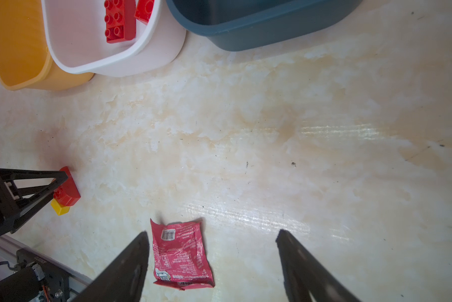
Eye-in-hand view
Input: does the gripper need to shift right to line up with the crinkled pink snack packet at (x=183, y=271)
Output: No
Input: does the gripper need to shift right to line up with the white bin at (x=81, y=51)
Output: No
Input: does the gripper need to shift right to line up with the dark blue-grey bin at (x=240, y=24)
Output: Yes
Input: Would moving the gripper 300 millimeters in its pointing direction leave it still before the white bin at (x=81, y=51)?
Output: No
Input: how far forward along the tool axis is the crinkled pink snack packet at (x=183, y=271) relative to the finger tips
Measure in millimeters. Just the number.
Output: 59
